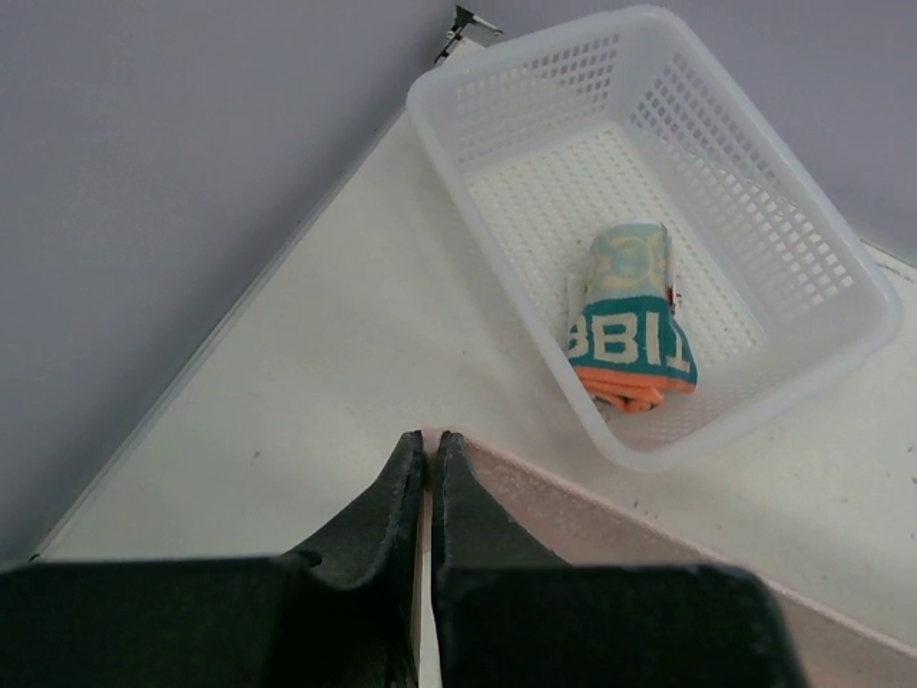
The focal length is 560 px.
camera to the white basket near column 570, row 129 distance pls
1. 109.4 centimeters
2. 55.1 centimeters
3. 217.3 centimeters
2.
How far should the jaws open to grab the towel near column 628, row 350?
1. 7.9 centimeters
2. 3.8 centimeters
1.
what length is the towel near column 628, row 350
1. 7.4 centimeters
2. 27.5 centimeters
3. 53.2 centimeters
4. 14.2 centimeters
4.
